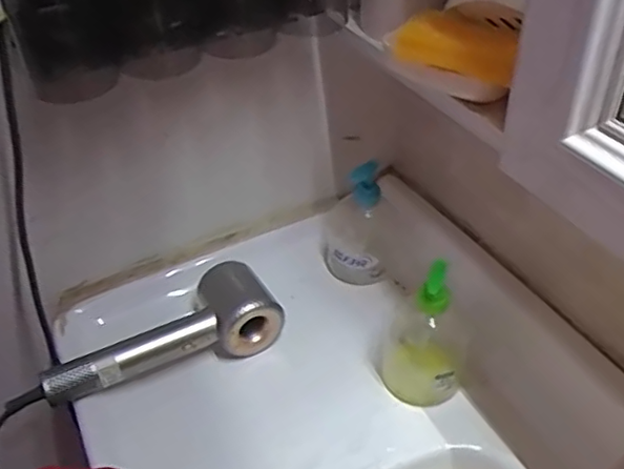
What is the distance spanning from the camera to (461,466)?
63.4 cm

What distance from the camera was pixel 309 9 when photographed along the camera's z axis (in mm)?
635

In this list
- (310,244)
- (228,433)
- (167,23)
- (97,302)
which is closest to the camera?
(167,23)

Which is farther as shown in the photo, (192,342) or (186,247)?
(186,247)

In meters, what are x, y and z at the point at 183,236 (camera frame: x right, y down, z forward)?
(-0.159, 0.002, 0.783)

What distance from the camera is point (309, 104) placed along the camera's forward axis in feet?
2.339

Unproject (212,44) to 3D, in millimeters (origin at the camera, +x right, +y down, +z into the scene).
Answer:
(-94, -179, 596)

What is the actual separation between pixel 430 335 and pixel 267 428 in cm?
19.6

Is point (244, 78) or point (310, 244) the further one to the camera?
point (310, 244)

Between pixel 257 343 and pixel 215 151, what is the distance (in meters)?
0.221

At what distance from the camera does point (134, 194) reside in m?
0.697

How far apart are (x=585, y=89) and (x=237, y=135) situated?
0.409 metres

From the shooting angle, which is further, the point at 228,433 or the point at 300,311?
the point at 300,311

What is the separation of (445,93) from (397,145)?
0.346 meters

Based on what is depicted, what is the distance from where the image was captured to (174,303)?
781 millimetres

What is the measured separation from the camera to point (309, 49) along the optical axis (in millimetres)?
628

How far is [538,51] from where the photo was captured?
39.0 cm

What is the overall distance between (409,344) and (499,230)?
0.180 metres

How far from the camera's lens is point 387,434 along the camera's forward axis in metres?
0.629

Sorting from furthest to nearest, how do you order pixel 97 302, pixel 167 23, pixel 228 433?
pixel 97 302, pixel 228 433, pixel 167 23

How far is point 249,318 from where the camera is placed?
680mm

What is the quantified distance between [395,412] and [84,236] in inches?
15.96

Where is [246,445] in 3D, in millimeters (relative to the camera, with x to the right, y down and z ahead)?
(-68, 217, 651)
